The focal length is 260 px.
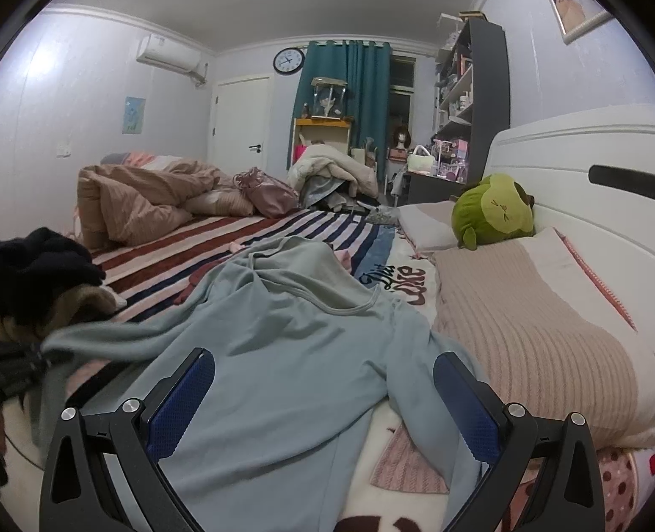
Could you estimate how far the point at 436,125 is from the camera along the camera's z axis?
7.614ft

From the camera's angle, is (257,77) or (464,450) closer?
(464,450)

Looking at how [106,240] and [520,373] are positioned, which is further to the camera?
[106,240]

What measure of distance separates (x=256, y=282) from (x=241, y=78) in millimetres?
3823

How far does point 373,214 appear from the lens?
126.8 centimetres

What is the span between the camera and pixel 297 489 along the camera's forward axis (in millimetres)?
161

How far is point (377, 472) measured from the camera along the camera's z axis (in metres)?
0.18

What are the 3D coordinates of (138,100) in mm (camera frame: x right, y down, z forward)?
(-2079, -1887, 1870)

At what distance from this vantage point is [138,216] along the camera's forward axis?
0.67m

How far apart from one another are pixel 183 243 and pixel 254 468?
740 mm

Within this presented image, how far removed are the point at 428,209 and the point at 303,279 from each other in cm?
97.8

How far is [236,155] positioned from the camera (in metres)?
3.25

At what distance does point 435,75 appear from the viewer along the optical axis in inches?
92.17

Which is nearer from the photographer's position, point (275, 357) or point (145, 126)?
point (275, 357)

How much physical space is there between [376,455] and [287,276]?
11.95 inches

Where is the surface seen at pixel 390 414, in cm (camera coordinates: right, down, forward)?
(7.2, 16.6, 25.4)

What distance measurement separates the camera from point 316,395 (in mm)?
271

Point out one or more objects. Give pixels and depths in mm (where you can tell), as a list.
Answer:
- green plush toy (493, 210): 618 mm
- rumpled beige duvet (137, 202): 680 mm
- white headboard (582, 151)
